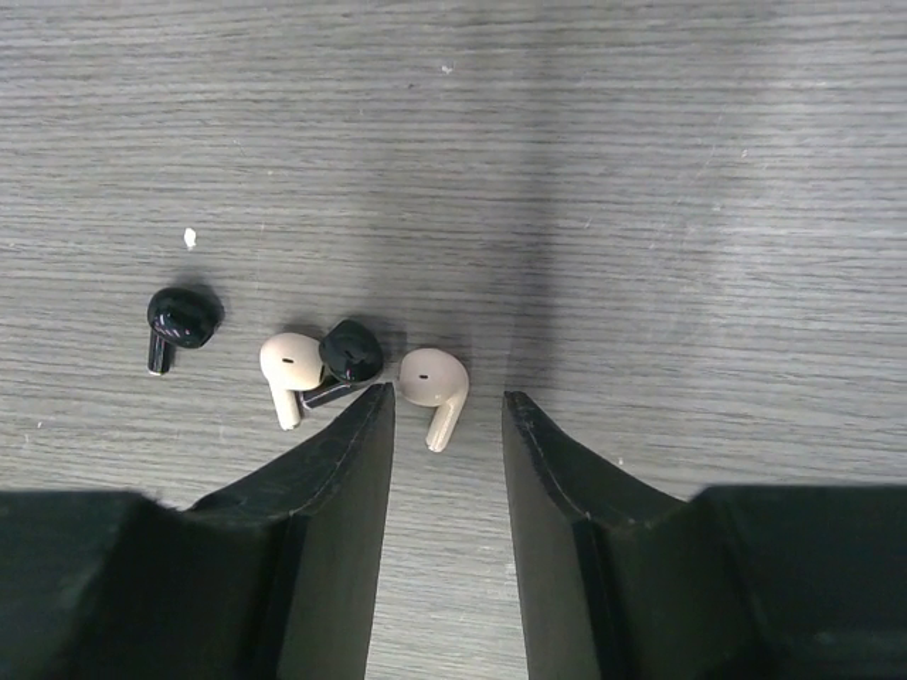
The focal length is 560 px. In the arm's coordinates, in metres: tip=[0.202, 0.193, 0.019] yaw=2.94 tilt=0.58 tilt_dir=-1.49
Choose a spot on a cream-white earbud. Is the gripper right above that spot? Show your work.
Cream-white earbud: pixel (432, 376)
Where the gripper would land: (445, 406)
Gap right in the image ≈ -0.003 m
Gap up in the image ≈ 0.010 m
Image right, in the arm's axes = (cos(yaw), sin(yaw)) = (cos(2.94), sin(2.94)) = (-0.980, 0.200)
Image up, in the arm's axes = (-sin(yaw), cos(yaw)) = (-0.200, -0.980)
Move = gap right × image right + gap up × image up = -0.003 × (-0.980, 0.200) + 0.010 × (-0.200, -0.980) = (0.001, -0.010) m
Goal = tip + move = (0.202, 0.193) + (0.001, -0.010) = (0.203, 0.183) m
Length of the move = √(0.001² + (-0.010)²) = 0.010 m
Lined up (within 0.02 m)? 0.010 < 0.02, so yes
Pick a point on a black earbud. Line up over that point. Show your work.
Black earbud: pixel (184, 319)
Where the gripper would land: (445, 406)
Gap right in the image ≈ -0.070 m
Gap up in the image ≈ 0.021 m
Image right, in the arm's axes = (cos(yaw), sin(yaw)) = (cos(2.94), sin(2.94)) = (-0.980, 0.200)
Image up, in the arm's axes = (-sin(yaw), cos(yaw)) = (-0.200, -0.980)
Move = gap right × image right + gap up × image up = -0.070 × (-0.980, 0.200) + 0.021 × (-0.200, -0.980) = (0.064, -0.035) m
Goal = tip + move = (0.202, 0.193) + (0.064, -0.035) = (0.266, 0.158) m
Length of the move = √(0.064² + (-0.035)²) = 0.073 m
Lined up before the move (within 0.02 m)? 0.073 ≥ 0.02, so no
